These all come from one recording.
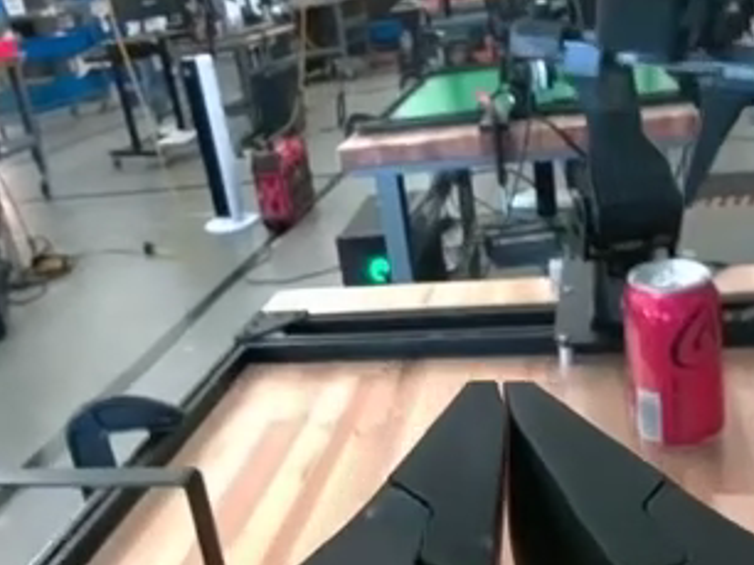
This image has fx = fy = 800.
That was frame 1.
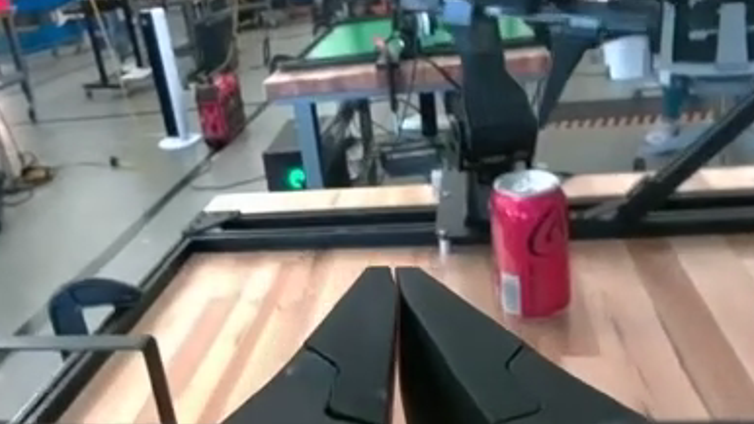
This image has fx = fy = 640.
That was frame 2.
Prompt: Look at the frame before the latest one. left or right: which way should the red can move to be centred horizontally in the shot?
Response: left

